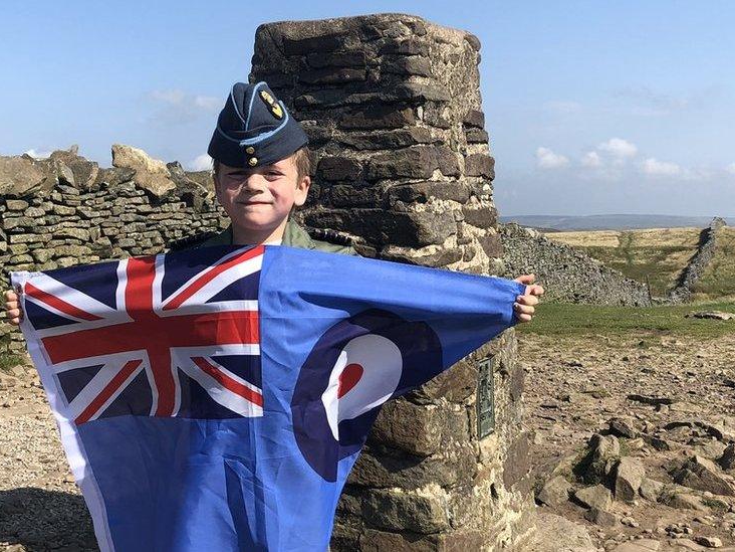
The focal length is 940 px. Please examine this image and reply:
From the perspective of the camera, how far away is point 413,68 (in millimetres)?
4504

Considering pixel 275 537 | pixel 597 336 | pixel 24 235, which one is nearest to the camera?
pixel 275 537

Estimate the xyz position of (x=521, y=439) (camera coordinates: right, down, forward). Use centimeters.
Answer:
(90, 95, 548)

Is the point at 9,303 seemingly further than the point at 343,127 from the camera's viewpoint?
No

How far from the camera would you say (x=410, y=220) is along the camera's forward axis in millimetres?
4519

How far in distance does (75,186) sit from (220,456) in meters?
8.93

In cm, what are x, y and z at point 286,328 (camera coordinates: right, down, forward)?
(-28, 18, 327)

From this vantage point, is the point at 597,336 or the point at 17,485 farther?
the point at 597,336

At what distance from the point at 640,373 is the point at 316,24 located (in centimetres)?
784

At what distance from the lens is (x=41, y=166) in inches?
433

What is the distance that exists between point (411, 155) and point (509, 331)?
1.33m

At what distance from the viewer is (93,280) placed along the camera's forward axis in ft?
11.9

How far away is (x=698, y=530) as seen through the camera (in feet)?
20.0

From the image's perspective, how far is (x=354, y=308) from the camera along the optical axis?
3420mm

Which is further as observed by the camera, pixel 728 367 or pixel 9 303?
pixel 728 367

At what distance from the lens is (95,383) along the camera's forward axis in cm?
367

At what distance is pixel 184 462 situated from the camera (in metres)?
3.28

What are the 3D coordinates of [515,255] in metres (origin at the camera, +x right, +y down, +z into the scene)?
(3.70, -0.50, 23.50)

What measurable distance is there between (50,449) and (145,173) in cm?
589

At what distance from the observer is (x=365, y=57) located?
15.1 ft

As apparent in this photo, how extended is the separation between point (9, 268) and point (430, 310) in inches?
327

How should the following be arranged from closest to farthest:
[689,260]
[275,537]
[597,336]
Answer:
[275,537]
[597,336]
[689,260]

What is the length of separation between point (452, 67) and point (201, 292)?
7.02ft
